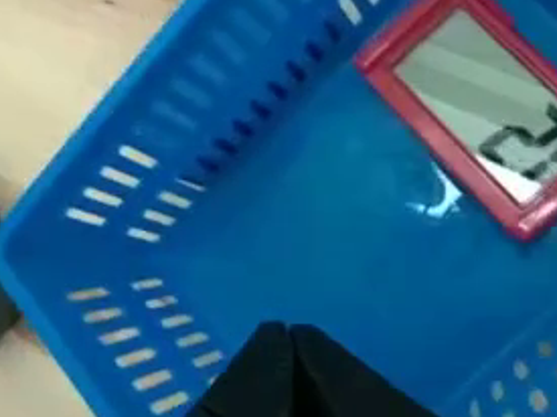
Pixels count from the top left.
Operator: Is the small blue perforated plastic basket at (430, 235) more distant from the camera than 10 centimeters? Answer yes or no.
Robot: yes
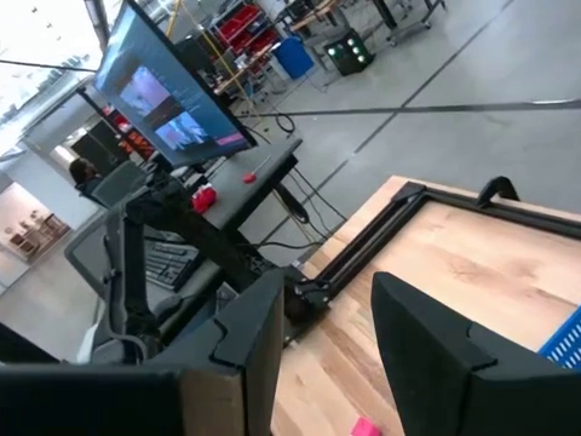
Operator: Is point (304, 259) more distant from the camera than 200 centimeters? Answer yes or no.
Robot: no
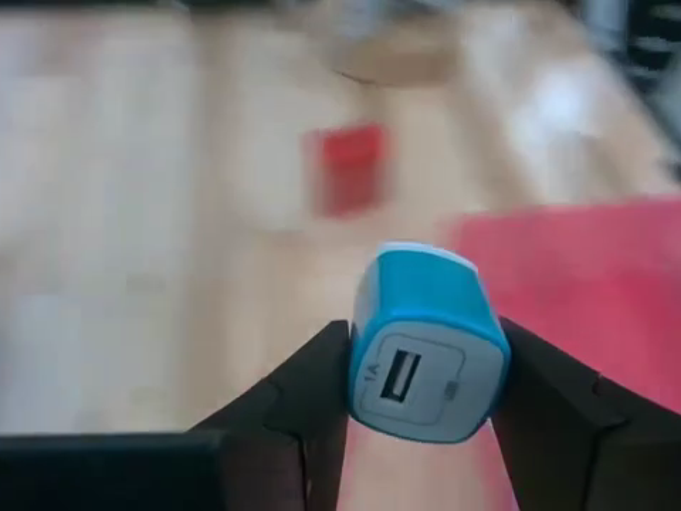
Operator: Is the small blue-and-white USB charger cube at (426, 355) more distant from the camera than 3.5 centimeters? Answer yes or no.
Robot: yes
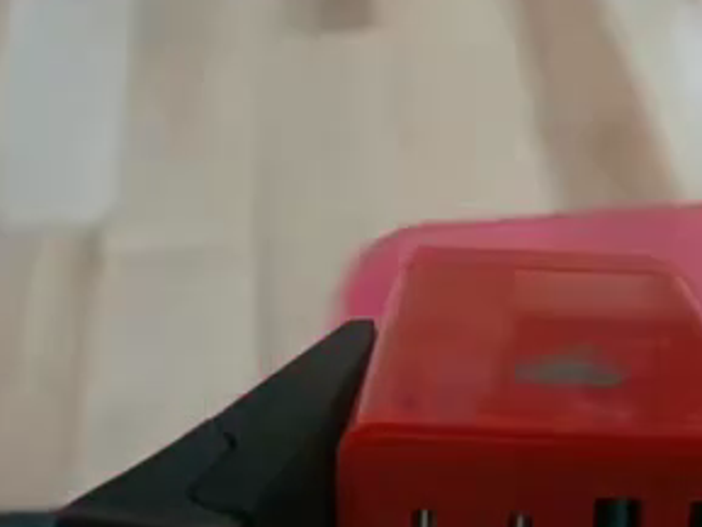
Operator: Is the red blocky charger at (572, 409) more distant from the camera than 5 centimeters? Answer yes or no.
Robot: yes
